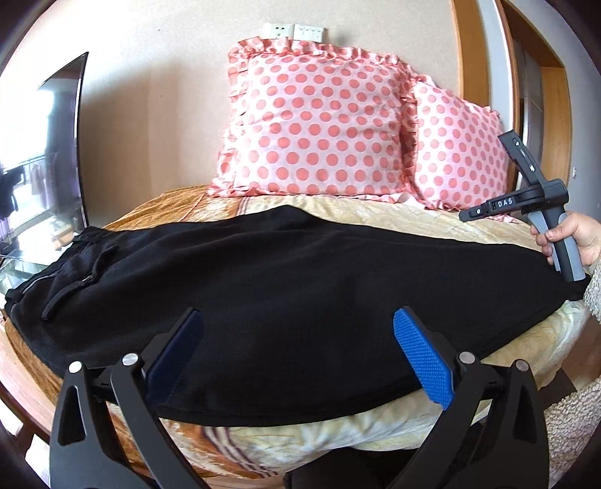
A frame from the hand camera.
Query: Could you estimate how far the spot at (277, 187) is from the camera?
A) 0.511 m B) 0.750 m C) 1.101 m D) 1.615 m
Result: A
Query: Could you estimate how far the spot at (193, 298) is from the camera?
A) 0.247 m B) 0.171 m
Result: B
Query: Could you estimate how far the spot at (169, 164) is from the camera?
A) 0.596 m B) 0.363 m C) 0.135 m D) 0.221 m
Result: A
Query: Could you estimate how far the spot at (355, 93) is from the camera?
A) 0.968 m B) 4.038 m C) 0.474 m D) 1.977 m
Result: C
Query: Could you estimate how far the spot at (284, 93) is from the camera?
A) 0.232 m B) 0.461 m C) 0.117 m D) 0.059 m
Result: B
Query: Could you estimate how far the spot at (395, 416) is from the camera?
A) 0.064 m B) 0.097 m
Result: B
